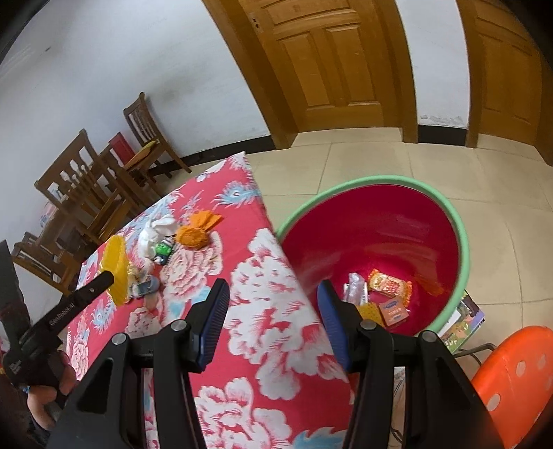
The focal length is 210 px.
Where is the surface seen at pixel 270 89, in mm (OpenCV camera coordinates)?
(-38, -895, 1214)

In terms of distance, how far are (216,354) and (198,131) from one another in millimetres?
1785

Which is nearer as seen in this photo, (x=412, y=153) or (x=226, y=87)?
(x=412, y=153)

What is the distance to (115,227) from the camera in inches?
40.16

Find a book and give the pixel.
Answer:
(464,318)

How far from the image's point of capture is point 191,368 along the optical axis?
0.06 m

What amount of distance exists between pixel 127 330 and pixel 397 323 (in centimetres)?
44.9

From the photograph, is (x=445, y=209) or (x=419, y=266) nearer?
(x=445, y=209)

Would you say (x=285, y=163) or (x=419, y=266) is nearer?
(x=419, y=266)

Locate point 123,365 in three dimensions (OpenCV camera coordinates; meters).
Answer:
(-0.052, 0.048, 0.047)

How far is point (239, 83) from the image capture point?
3.792 ft

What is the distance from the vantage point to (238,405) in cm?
13.4

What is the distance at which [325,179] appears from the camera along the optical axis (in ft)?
3.69

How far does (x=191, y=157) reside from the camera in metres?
1.88

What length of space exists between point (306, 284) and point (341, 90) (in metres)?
1.33

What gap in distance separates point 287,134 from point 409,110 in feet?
2.82

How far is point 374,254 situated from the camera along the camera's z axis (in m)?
0.40

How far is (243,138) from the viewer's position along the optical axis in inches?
60.89

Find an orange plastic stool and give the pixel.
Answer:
[520,375]
